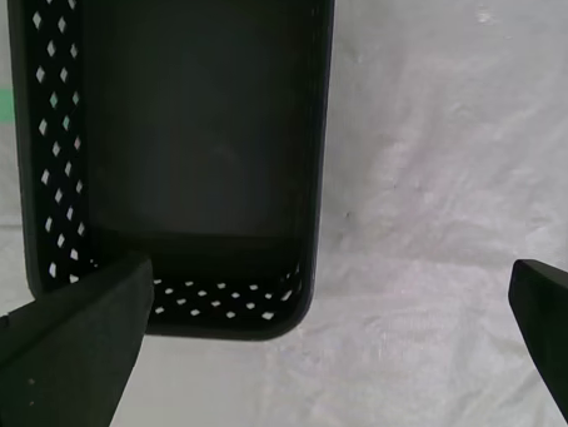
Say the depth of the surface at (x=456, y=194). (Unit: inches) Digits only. 10.8
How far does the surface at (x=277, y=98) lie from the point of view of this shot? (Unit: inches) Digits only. 10.3
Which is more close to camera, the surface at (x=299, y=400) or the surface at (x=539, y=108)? surface at (x=539, y=108)
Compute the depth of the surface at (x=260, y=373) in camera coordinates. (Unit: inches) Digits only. 12.2
